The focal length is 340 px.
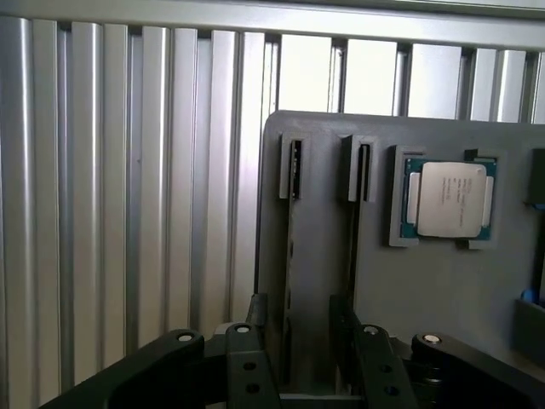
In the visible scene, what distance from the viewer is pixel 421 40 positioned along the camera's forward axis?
0.201 m

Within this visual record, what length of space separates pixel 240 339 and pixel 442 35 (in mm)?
209

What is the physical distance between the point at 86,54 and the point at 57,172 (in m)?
0.072

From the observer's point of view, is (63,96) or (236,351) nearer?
(236,351)

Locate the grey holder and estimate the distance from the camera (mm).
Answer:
(426, 298), 207 mm

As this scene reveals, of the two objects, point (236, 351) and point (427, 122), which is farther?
point (427, 122)

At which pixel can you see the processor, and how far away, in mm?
(447,200), 188 mm

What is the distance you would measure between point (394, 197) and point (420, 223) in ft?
0.068

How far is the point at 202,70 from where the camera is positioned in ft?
0.659

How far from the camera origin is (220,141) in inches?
7.98

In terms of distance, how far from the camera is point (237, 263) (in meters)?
0.208

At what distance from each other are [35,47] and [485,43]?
0.269m

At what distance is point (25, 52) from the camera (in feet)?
0.633

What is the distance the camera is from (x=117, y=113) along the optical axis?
0.653ft

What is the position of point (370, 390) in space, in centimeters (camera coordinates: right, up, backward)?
(2.2, -4.1, -7.4)

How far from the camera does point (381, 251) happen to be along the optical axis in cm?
20.3

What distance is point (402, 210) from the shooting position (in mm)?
191

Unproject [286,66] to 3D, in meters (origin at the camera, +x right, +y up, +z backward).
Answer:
(0.009, 0.085, -0.199)

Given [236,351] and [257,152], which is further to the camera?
[257,152]
